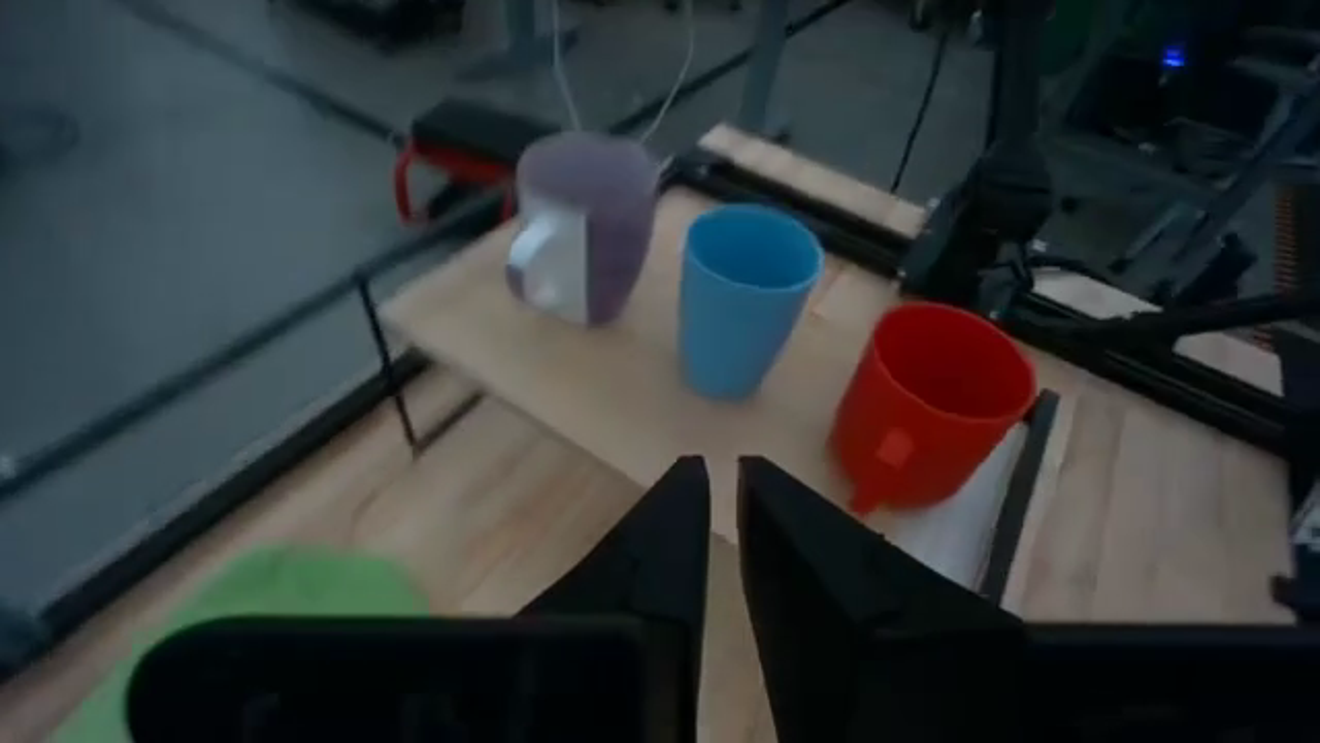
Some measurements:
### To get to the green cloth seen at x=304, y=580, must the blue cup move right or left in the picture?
Left.

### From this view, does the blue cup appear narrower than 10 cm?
Yep.

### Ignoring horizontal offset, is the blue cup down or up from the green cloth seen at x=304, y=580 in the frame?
Up.

